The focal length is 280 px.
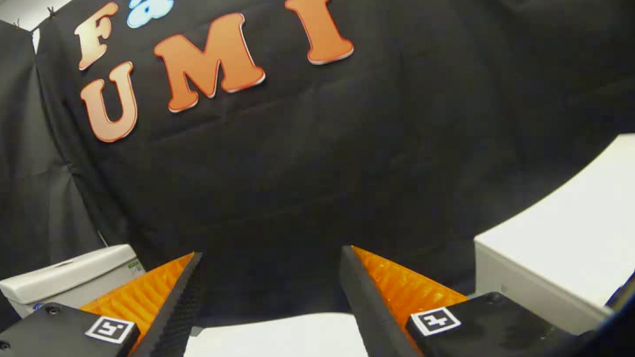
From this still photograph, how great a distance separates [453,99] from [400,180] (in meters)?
0.429

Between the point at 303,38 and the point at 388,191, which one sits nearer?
the point at 303,38

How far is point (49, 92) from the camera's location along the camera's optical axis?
2.935ft

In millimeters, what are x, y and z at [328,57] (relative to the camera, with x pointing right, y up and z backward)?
(55, 521, -985)

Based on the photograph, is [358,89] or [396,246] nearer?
[358,89]

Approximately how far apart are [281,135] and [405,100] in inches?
20.20

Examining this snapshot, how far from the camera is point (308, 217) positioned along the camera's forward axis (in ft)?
3.726

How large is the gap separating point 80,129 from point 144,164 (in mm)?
453

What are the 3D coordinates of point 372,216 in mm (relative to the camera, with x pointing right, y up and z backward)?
(226, -180, -1137)

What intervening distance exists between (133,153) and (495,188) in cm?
162.8

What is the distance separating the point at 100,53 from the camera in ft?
2.997

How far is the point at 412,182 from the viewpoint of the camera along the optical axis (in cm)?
110.3

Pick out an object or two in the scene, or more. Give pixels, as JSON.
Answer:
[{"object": "white worktop", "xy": [588, 233]}, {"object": "white toilet tank", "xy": [70, 282]}, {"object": "square black-and-white marker", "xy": [110, 330]}]

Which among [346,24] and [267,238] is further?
[267,238]

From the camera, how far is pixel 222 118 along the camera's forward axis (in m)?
1.030

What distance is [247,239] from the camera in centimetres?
116.3

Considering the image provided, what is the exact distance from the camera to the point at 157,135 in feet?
3.397

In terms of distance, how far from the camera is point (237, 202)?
1.119 metres
